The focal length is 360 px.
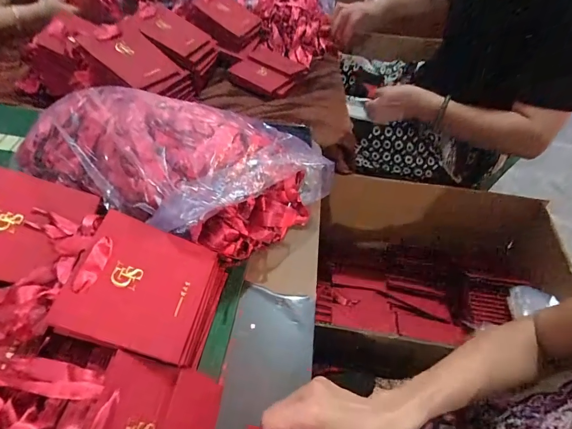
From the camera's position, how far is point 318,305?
0.821m

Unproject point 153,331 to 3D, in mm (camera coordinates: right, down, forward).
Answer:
(-147, 129, 400)

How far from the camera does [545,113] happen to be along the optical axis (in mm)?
676

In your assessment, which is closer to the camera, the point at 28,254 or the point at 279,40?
the point at 28,254

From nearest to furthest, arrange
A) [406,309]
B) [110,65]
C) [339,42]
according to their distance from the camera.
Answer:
[110,65]
[406,309]
[339,42]

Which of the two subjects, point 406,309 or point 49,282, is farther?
point 406,309

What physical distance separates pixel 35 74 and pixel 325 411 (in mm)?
888

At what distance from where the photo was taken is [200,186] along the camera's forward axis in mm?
440

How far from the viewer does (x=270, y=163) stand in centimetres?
48.4

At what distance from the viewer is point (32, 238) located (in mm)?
447

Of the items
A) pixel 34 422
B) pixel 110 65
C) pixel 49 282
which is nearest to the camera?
pixel 34 422

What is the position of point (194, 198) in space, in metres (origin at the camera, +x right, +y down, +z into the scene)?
(-0.111, -0.019, 0.440)

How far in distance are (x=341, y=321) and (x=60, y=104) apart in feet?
2.171

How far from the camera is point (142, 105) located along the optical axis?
1.729 ft

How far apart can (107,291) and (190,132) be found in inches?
9.37

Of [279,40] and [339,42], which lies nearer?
[279,40]

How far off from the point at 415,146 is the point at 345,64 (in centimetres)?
32.4

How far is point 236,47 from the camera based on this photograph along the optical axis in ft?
3.128

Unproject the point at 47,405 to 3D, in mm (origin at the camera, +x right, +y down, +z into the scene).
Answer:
(-235, 189, 357)

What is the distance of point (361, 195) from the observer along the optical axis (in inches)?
33.74

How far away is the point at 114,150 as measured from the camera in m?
0.503

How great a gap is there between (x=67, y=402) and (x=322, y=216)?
670mm

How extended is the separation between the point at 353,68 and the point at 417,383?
87.1 cm
